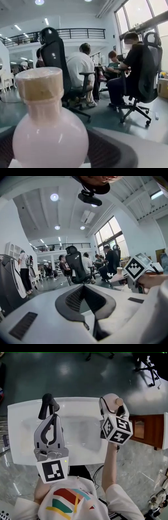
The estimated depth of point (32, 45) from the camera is 4.80 m.
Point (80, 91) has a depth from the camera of 1.03 m.
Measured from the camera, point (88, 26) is 6.02 m away.
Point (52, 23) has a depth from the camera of 5.32 m.
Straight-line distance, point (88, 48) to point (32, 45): 5.35 m.
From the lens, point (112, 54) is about 2.40 m away.
